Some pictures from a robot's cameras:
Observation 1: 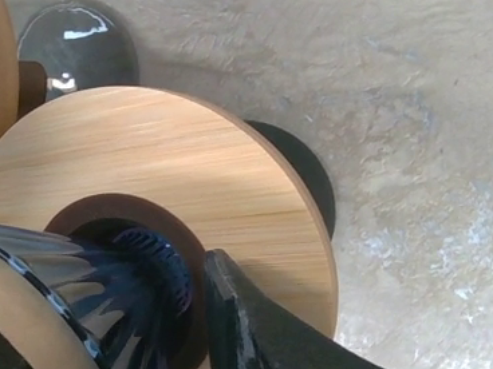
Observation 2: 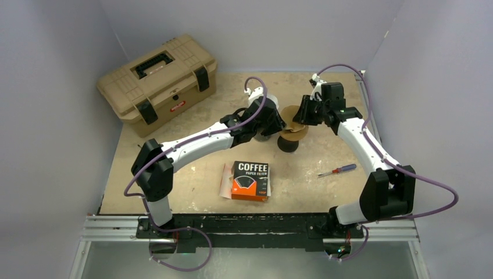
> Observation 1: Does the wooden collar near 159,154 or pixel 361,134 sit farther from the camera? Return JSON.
{"answer": "pixel 361,134"}
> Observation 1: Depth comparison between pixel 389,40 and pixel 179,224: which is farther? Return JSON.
{"answer": "pixel 389,40"}
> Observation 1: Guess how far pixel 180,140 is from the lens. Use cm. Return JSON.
{"answer_cm": 14.6}
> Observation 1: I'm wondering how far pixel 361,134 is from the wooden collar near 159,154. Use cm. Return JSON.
{"answer_cm": 15.4}
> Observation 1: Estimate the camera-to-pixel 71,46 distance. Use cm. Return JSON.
{"answer_cm": 30.8}
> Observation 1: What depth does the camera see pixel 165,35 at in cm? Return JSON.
{"answer_cm": 29.9}
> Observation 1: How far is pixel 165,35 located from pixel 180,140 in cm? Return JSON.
{"answer_cm": 16.8}
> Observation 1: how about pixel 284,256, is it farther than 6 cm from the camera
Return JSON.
{"answer": true}
